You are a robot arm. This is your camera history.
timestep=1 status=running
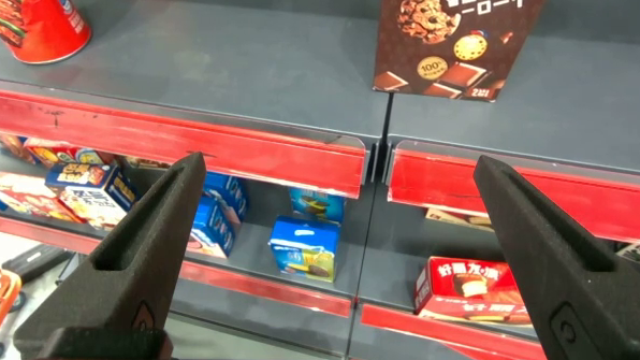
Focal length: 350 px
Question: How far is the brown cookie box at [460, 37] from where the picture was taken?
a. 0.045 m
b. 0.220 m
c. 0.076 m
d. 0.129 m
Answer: b

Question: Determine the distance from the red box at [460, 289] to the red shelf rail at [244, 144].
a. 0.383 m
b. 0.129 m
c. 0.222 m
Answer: a

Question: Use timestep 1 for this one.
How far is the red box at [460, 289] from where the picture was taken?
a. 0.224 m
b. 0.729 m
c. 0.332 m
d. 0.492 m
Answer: d

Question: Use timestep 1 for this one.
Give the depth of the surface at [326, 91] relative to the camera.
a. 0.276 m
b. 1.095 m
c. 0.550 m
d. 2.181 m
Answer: a

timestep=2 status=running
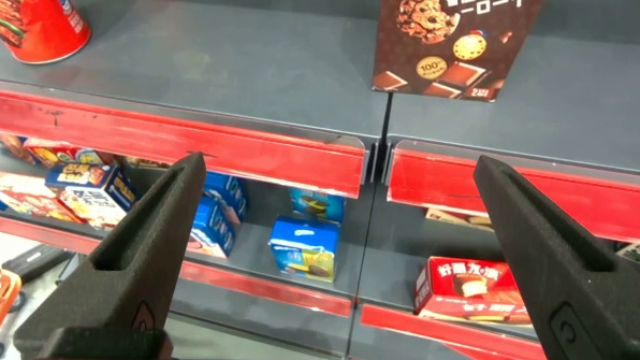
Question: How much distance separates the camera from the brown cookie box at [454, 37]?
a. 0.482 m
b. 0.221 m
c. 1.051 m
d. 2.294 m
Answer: b

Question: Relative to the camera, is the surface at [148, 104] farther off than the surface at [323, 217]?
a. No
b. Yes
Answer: a

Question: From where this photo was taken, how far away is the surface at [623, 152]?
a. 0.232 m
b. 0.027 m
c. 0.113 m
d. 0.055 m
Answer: a

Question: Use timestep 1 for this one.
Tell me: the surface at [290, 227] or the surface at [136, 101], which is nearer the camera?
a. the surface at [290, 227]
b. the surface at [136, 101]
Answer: b

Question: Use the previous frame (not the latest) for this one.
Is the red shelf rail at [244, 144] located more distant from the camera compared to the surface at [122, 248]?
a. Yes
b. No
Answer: a

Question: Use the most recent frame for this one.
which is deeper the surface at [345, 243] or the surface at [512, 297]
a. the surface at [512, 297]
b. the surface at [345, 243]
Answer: b

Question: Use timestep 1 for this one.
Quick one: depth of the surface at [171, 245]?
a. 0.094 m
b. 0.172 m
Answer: a

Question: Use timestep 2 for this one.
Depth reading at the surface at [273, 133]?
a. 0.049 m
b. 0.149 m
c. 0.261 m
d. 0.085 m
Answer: c

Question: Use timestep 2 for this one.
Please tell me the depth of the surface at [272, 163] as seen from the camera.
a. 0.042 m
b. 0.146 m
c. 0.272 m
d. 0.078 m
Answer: c

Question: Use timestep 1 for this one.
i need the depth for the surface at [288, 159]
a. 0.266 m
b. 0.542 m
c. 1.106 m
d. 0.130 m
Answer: a

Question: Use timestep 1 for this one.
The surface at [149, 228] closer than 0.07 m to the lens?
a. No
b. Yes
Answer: a

